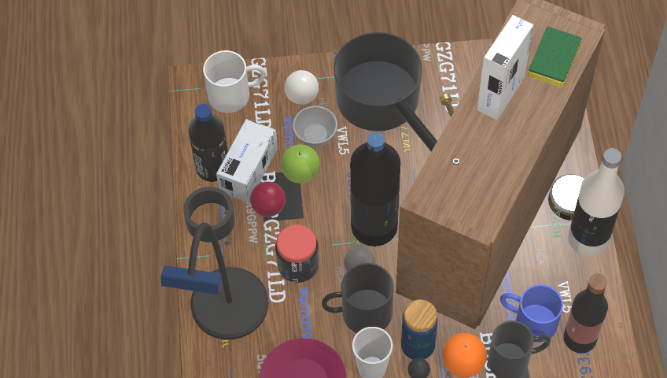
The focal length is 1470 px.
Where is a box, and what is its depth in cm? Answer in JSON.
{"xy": [247, 160], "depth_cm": 276.1}
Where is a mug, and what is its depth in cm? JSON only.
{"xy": [537, 309], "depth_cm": 267.4}
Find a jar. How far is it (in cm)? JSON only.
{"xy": [419, 329], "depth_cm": 251.6}
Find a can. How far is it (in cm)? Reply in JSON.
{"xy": [565, 195], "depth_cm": 275.3}
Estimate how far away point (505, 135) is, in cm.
247.7
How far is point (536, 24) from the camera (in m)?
2.587
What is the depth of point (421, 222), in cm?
242.2
